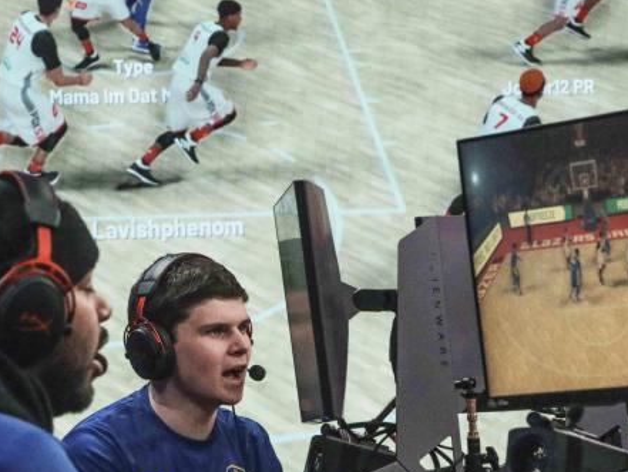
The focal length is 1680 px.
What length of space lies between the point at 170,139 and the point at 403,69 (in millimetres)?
1177

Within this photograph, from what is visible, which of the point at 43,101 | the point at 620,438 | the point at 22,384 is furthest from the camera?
the point at 43,101

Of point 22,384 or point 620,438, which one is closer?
point 22,384

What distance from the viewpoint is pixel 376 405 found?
723 centimetres

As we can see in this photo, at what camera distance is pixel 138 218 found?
7528 mm

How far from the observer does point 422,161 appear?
777cm

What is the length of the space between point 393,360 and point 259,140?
4759 millimetres

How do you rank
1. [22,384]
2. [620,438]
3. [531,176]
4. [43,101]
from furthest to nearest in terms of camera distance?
[43,101] → [620,438] → [531,176] → [22,384]

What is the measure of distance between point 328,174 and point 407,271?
4776 millimetres

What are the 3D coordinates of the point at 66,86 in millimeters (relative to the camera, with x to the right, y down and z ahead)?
(-1131, -683, 7688)

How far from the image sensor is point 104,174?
7611mm

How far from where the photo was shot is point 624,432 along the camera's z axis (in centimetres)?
314

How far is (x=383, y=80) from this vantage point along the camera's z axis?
7889mm

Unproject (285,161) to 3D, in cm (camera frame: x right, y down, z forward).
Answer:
(-13, -34, 771)

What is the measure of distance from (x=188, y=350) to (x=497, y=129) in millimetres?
4185

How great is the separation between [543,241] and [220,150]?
5209mm

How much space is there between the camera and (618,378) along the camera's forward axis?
2.51 metres

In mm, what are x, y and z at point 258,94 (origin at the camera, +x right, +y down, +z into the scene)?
(-261, -662, 7887)

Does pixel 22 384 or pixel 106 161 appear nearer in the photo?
pixel 22 384

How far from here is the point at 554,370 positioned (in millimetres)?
2582

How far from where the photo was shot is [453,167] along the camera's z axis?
775cm

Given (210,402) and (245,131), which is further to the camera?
(245,131)

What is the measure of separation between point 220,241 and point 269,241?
0.75ft
